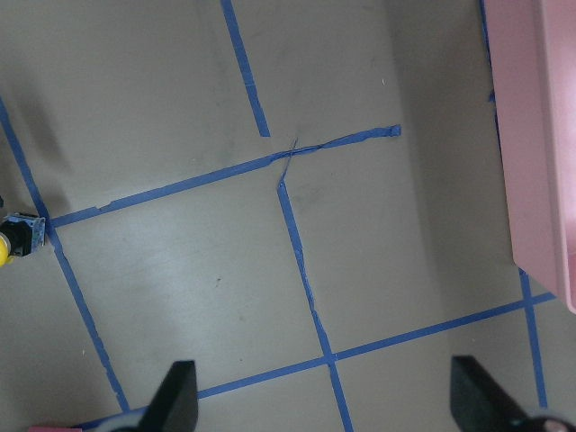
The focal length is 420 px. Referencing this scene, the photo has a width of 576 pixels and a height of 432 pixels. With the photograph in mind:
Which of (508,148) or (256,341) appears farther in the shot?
(256,341)

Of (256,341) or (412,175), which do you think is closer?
(412,175)

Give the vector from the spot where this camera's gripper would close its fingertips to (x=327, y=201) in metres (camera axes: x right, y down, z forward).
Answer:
(0.028, -0.075, 0.278)

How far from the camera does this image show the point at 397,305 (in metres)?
0.47

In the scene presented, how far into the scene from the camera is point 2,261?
0.36 meters

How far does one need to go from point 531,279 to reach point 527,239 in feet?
0.26

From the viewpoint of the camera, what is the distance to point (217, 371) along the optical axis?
47.6cm

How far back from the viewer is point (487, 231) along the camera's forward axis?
0.45 metres

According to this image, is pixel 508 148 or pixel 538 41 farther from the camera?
pixel 508 148

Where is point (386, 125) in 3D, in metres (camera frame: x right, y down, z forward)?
(0.099, -0.093, 0.424)

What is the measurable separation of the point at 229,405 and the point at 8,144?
1.203 ft

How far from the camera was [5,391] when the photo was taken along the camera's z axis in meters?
0.47

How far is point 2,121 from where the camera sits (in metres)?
0.41

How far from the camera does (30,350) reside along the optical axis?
0.46m

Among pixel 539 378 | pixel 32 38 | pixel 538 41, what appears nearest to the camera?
pixel 538 41

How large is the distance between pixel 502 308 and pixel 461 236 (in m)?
0.10

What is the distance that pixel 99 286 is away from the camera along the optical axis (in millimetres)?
449

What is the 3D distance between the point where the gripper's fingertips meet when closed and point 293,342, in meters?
0.32

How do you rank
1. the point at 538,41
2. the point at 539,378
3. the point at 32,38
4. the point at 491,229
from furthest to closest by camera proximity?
the point at 539,378 > the point at 491,229 > the point at 32,38 > the point at 538,41

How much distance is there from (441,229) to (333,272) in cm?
12.5

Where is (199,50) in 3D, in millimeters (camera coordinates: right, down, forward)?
(-86, -160, 402)

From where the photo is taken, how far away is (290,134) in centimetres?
42.2

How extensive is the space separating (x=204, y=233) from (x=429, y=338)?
28.0 cm

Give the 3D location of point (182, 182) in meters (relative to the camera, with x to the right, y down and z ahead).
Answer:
(-0.109, -0.036, 0.428)

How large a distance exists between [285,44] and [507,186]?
0.883 feet

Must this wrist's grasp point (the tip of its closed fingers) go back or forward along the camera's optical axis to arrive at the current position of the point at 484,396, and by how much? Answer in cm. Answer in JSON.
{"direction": "back", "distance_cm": 4.1}

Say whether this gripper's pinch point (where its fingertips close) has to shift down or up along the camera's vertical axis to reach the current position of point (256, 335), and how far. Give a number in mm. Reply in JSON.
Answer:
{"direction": "down", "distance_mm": 74}
